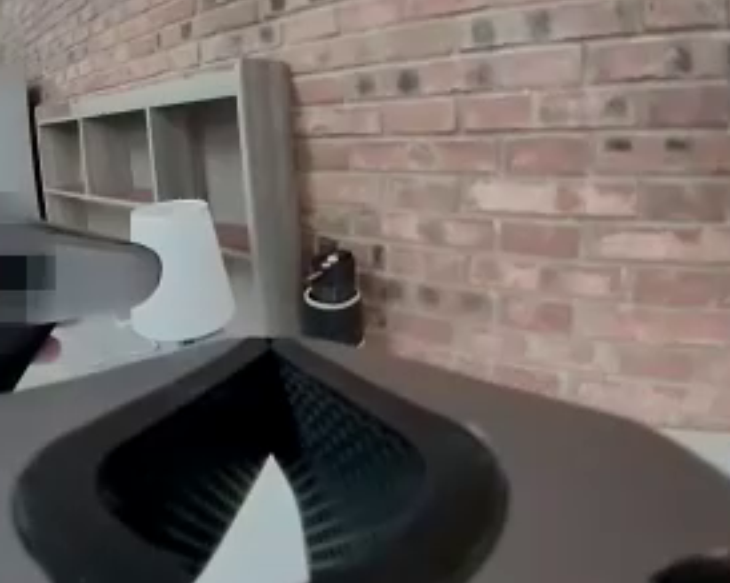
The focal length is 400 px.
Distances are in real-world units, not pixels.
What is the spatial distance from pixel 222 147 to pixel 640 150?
2.308 feet

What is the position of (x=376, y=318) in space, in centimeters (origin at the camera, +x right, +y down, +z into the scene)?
(2.1, 4.7, 74.5)

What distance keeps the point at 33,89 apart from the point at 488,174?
173.7cm

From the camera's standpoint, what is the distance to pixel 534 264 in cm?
58.6

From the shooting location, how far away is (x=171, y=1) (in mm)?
672

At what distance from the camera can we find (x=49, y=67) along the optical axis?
1.033 metres

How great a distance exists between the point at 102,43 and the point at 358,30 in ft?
2.798

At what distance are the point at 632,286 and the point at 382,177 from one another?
0.392m

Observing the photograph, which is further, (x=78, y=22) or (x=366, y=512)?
(x=78, y=22)

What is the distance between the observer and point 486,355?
2.222ft

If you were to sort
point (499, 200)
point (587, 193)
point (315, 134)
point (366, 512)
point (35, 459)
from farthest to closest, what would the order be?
point (315, 134) → point (499, 200) → point (587, 193) → point (366, 512) → point (35, 459)

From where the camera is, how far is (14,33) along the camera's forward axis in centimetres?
112.2

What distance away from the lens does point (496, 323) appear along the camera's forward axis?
64.6 centimetres

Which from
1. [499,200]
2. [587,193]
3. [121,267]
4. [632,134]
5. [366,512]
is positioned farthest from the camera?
[499,200]

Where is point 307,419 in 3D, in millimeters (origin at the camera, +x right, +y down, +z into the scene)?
(-12, 30, 96)

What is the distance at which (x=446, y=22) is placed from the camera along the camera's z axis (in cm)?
48.7

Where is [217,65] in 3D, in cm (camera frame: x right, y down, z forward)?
(-29.2, -44.9, 68.9)

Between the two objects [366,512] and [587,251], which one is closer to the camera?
[366,512]

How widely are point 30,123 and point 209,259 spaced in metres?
1.332

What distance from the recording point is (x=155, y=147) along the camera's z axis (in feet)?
2.180

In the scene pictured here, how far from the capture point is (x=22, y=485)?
0.146 ft

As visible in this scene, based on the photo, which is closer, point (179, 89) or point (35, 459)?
point (35, 459)

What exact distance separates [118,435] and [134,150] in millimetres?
1040
